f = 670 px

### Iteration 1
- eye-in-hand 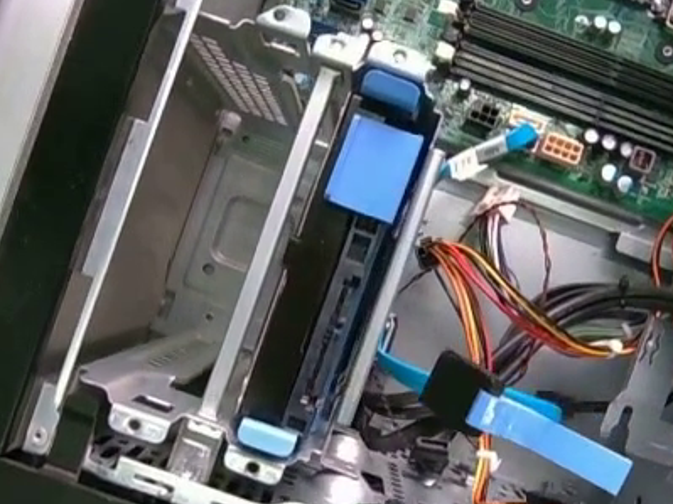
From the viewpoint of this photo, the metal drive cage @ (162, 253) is 31.1 cm away.
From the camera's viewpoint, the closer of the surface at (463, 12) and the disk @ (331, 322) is the disk @ (331, 322).
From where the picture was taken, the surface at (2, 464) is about 17.6 cm away.

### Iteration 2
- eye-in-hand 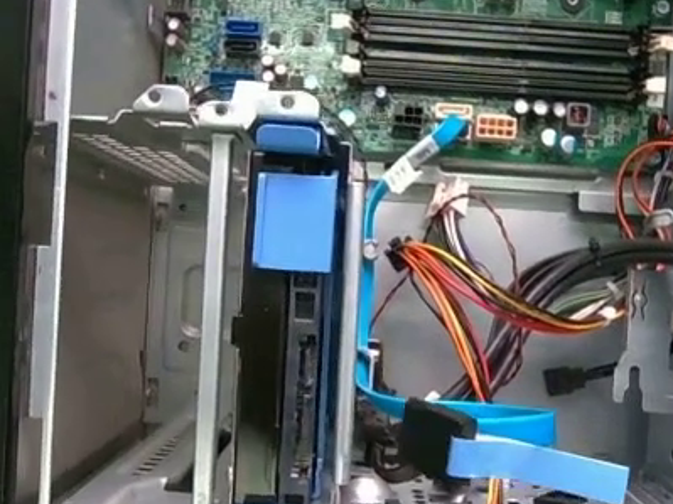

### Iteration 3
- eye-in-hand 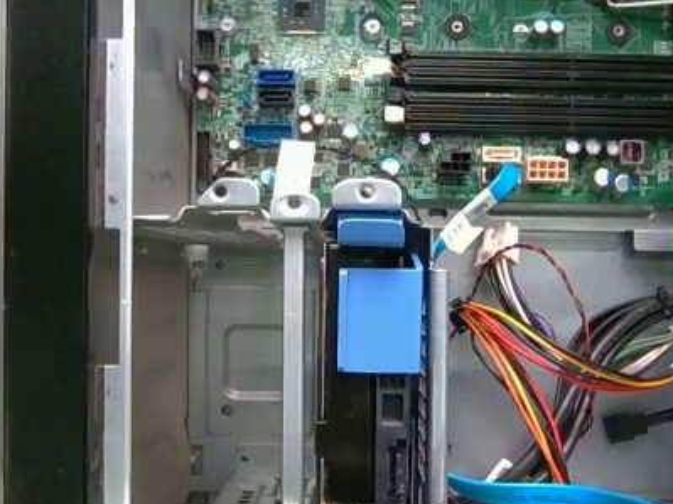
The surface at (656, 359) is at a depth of 29.1 cm.

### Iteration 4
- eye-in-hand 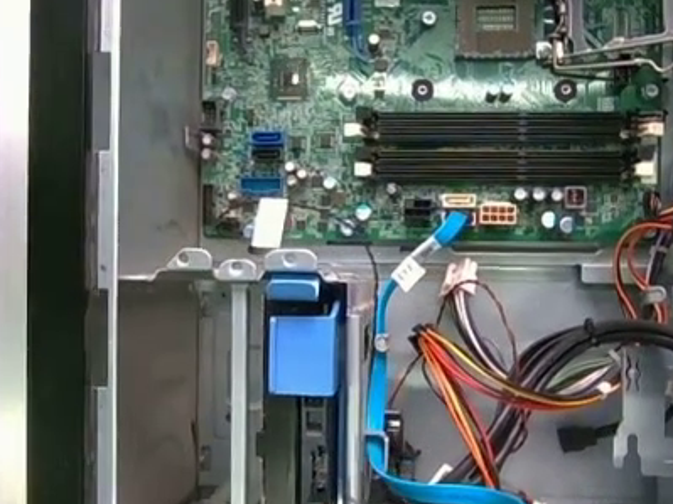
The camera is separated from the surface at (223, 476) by 37.4 cm.

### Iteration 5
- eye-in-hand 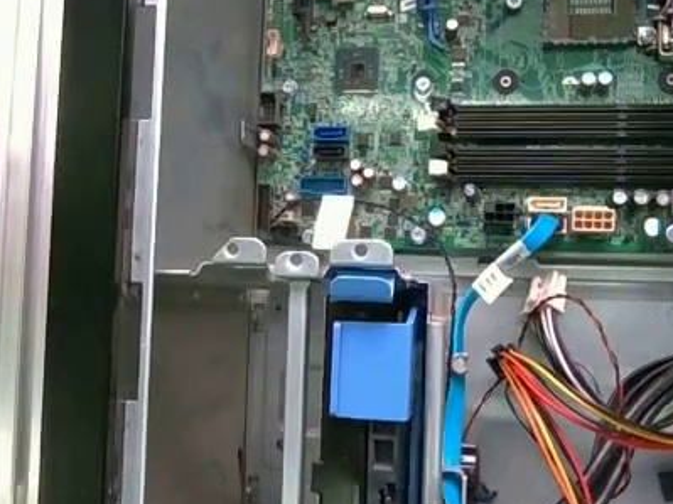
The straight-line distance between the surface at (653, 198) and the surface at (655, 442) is 11.3 cm.
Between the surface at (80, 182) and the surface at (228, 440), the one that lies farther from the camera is the surface at (228, 440).
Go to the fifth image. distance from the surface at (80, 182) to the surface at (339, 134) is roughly 16.1 cm
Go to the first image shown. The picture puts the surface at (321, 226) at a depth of 19.4 cm.
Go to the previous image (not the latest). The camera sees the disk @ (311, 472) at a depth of 22.1 cm.
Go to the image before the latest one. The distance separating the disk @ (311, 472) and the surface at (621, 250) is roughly 21.2 cm.
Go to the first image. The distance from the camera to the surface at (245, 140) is 34.6 cm.
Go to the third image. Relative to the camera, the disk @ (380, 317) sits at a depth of 16.5 cm.
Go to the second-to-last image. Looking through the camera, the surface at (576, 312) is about 35.2 cm away.
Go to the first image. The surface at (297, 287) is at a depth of 19.5 cm.
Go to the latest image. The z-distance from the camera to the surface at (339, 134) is 32.0 cm.
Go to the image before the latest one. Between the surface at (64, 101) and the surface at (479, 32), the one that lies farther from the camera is the surface at (479, 32).
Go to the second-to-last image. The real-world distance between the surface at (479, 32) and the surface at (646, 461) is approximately 22.8 cm.
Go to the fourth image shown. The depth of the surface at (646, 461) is 29.5 cm.
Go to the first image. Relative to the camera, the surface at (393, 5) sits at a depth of 33.1 cm.
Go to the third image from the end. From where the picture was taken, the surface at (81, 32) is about 15.3 cm away.
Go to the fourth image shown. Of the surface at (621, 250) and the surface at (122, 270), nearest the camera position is the surface at (122, 270).
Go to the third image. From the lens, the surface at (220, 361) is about 31.9 cm away.
